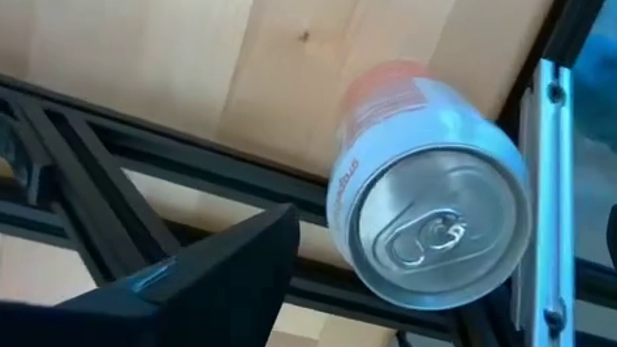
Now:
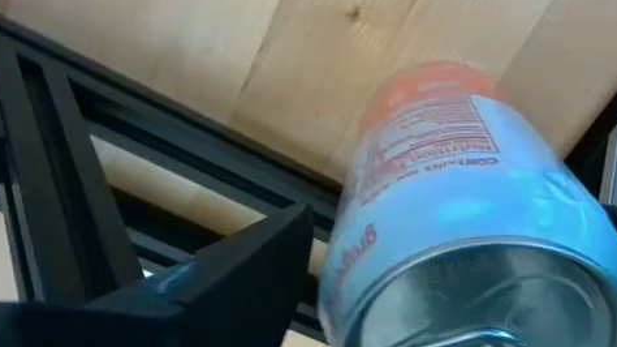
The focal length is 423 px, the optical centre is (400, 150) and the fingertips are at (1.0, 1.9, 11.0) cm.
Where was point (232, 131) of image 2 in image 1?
[220, 145]
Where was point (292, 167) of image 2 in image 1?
[277, 167]
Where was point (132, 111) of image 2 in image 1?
[138, 139]
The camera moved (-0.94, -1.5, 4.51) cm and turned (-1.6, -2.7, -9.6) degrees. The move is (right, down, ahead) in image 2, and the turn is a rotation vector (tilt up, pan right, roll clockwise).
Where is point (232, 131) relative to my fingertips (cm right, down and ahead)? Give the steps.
Match in image 1: (220, 145)
Lens distortion: small
Corrected for the turn = (220, 145) rotated by (1.6, 2.7, 9.6) degrees = (247, 106)
Parallax in y = 106 − 131 = -25 px
Pixels from centre = 106 − 150 = -44 px
Depth = (focal length × move down − pixels from centre × move ahead) / parallax = (423 × (-1.5) − (-44) × 4.51) / (-25) = (-634.5 − (-198.44)) / (-25) = -436.06 / (-25) = 17.4 cm
Right of the camera = (x − centre x) × depth / focal length = (232 − 400) × 17.4 / 423 = -6.9 cm
Down from the camera = (y − centre y) × depth / focal length = (131 − 150) × 17.4 / 423 = -0.8 cm
Offset = (right, down, depth) − fingertips = (-6.9, -0.8, 17.4) − (1.0, 1.9, 11.0) = (-7.9, -2.7, 6.4) cm
Between the fingers? no
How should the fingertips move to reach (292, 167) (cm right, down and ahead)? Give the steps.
Match in image 1: (277, 167)
Lens distortion: small
Corrected for the turn = (277, 167) rotated by (1.6, 2.7, 9.6) degrees = (298, 136)
Parallax in y = 136 − 167 = -31 px
Pixels from centre = 136 − 150 = -14 px
Depth = (focal length × move down − pixels from centre × move ahead) / parallax = (423 × (-1.5) − (-14) × 4.51) / (-31) = (-634.5 − (-63.14)) / (-31) = -571.36 / (-31) = 18.4 cm
Right of the camera = (x − centre x) × depth / focal length = (292 − 400) × 18.4 / 423 = -4.7 cm
Down from the camera = (y − centre y) × depth / focal length = (167 − 150) × 18.4 / 423 = 0.7 cm
Offset = (right, down, depth) − fingertips = (-4.7, 0.7, 18.4) − (1.0, 1.9, 11.0) = (-5.7, -1.2, 7.4) cm
Between the fingers? no
